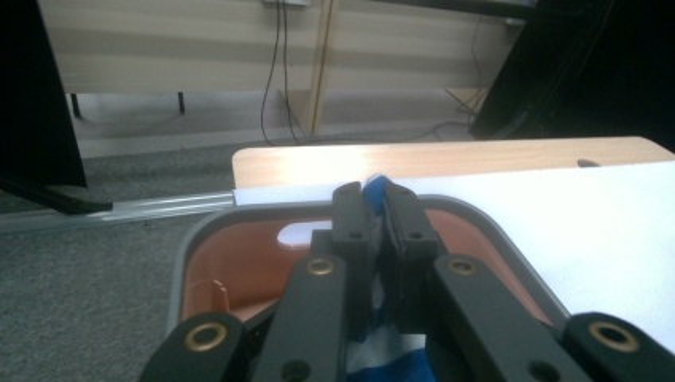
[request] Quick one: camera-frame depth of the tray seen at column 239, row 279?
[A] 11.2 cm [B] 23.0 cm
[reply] B
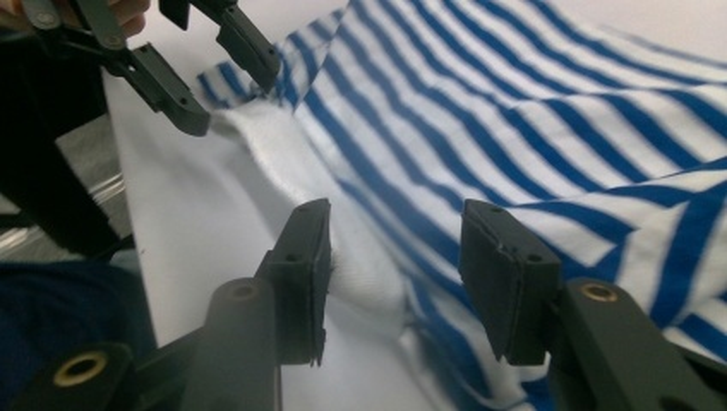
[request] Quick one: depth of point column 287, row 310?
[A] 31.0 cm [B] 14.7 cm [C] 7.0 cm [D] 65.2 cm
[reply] C
